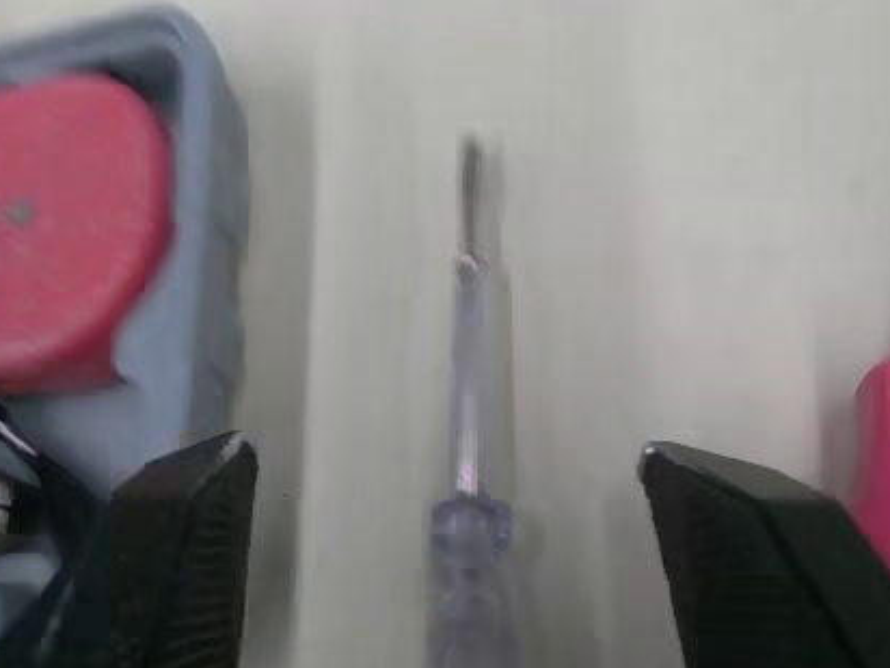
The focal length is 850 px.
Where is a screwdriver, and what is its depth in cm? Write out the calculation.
Pixel: (476, 653)
Endpoints: (434, 526), (511, 526)
Size in the image = 511 − 434 = 77 px
True size ≈ 1.1 cm
Depth = focal length × true size ÷ size in the image = 850 × 1.1 ÷ 77 = 12.1 cm
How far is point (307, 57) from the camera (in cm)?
15.7
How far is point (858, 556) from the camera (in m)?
0.071
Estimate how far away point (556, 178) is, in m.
0.137
